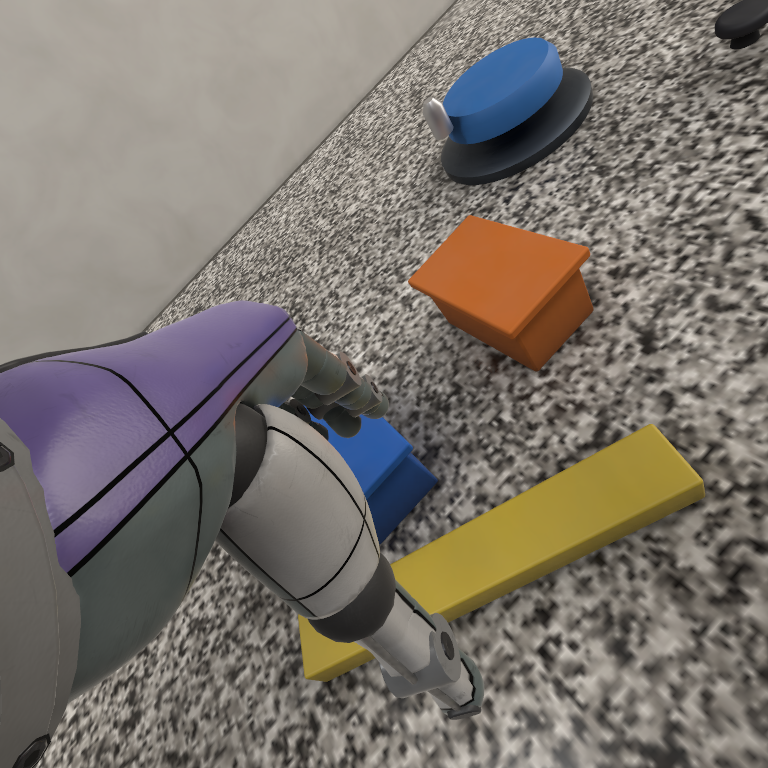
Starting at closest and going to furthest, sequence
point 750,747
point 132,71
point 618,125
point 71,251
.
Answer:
point 750,747, point 618,125, point 132,71, point 71,251

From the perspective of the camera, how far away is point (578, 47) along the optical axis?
51.0cm

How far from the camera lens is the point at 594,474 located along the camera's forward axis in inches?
9.54

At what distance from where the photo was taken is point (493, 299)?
0.975 ft

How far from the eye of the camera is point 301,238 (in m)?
0.636

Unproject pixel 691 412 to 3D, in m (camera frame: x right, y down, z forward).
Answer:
(0.168, 0.016, 0.254)

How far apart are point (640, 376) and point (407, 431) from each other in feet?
0.530

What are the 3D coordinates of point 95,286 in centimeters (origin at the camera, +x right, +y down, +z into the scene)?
(-174.5, -59.0, 280.0)

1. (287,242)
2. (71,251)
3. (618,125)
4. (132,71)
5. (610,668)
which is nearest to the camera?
(610,668)

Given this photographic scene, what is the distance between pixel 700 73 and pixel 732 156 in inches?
4.62

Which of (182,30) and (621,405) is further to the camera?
(182,30)

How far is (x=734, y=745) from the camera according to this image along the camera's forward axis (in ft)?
0.596

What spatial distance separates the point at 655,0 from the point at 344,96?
3021 millimetres

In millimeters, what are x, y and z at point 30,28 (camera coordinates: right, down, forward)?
(-1672, -1681, 2190)

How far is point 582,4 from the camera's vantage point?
55.6cm

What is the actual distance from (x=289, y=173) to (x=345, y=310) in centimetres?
297.6

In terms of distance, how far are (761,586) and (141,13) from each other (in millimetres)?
3251

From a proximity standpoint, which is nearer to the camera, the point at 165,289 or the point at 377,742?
the point at 377,742

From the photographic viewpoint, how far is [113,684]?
38.2 cm

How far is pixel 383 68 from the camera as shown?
309.4 cm

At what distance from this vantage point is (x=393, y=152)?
0.622 metres

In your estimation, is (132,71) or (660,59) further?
(132,71)

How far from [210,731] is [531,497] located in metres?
0.267
